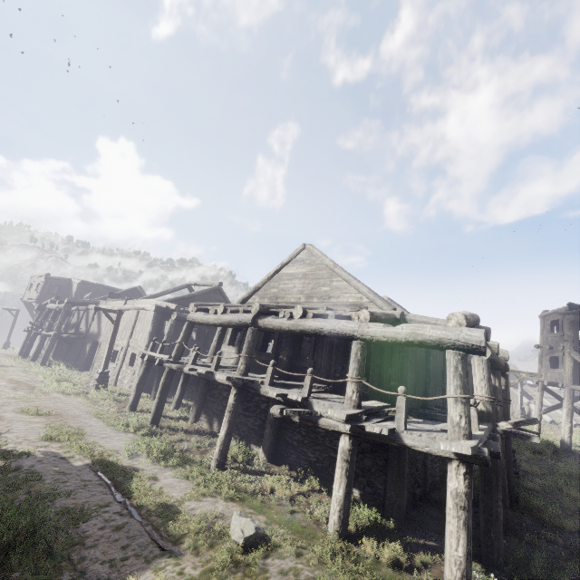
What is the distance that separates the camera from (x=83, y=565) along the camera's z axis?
4.64 m

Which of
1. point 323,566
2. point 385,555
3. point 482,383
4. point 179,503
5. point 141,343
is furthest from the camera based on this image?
point 141,343

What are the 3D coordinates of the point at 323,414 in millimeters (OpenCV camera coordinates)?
(870, 3276, 7625)

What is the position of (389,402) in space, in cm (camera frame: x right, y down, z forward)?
(305, 347, 891)

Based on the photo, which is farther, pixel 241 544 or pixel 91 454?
pixel 91 454

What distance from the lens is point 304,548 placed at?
19.2 ft

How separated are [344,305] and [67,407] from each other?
12611 mm

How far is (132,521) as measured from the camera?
19.4 ft

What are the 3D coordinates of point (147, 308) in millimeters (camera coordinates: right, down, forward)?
(-9875, 1285, 20062)

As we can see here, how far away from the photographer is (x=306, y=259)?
43.5 feet

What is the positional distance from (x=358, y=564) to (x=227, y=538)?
255 cm

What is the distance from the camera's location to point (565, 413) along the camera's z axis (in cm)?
2066

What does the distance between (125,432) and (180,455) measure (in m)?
2.66

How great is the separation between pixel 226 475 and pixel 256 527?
330cm

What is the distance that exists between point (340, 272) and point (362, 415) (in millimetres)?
6063

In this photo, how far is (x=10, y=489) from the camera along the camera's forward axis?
625 centimetres

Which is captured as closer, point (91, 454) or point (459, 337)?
point (459, 337)

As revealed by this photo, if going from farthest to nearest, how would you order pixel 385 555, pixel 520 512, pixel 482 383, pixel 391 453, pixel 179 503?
1. pixel 520 512
2. pixel 391 453
3. pixel 482 383
4. pixel 179 503
5. pixel 385 555

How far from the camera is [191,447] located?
1085 centimetres

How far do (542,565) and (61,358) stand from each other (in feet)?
105

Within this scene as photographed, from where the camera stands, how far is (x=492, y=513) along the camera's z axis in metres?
6.76

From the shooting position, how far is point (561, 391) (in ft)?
113

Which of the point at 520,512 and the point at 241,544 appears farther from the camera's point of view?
the point at 520,512
